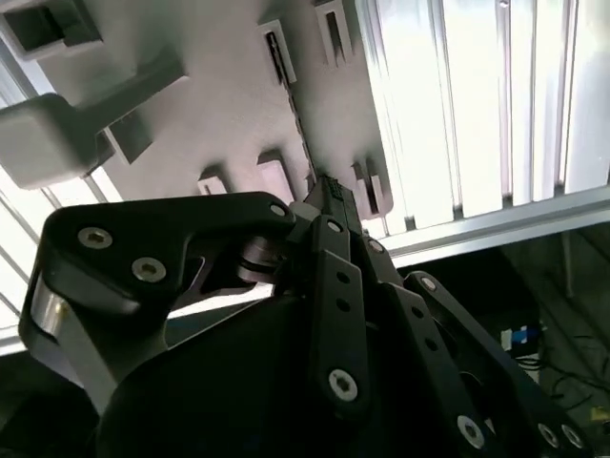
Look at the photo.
Query: quick q: pixel column 376, row 110 farther from cam than pixel column 450, row 326?
Result: yep
Query: distance from pixel column 126, row 140 to pixel column 376, row 110 (inches)?
Result: ~6.7 in
Query: Please verify whether the lens is less than 5 in from pixel column 448, row 117.
Result: nope
Query: Is distance camera to pixel column 59, row 364 smaller than 5 in?
Result: yep
Query: need distance pixel column 448, row 117 to pixel column 226, row 75
I need it in inches.
Result: ~6.2 in
Query: Can you tell if pixel column 71, row 173 is closer to the camera than pixel column 126, row 140?
Result: yep
